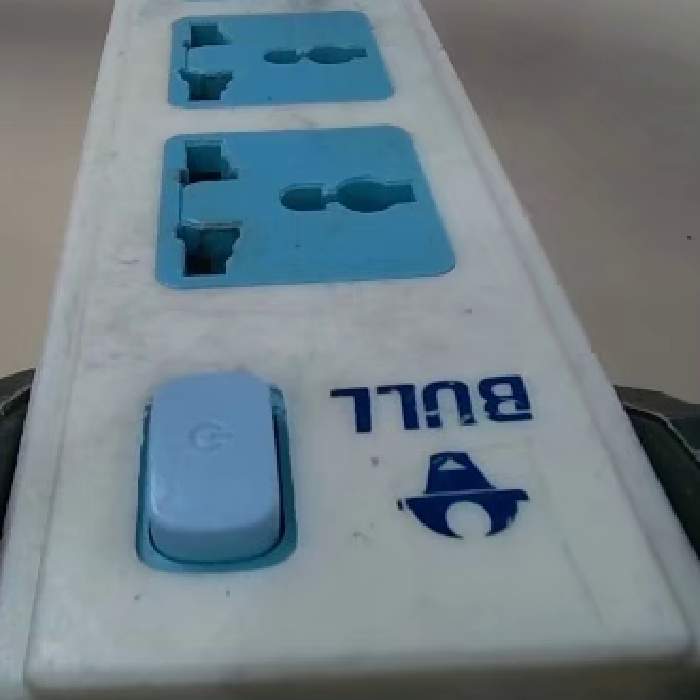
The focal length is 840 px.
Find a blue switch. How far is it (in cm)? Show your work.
Location: (211, 456)
Edges: (212, 375), (212, 562)
Span in the image = 562 - 375 = 187 px
True span ≈ 1.6 cm
Depth = focal length · true span / span in the image = 840 · 1.6 / 187 = 7.2 cm
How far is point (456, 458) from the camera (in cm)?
6.8
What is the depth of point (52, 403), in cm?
7.4
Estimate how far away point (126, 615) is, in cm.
6.1
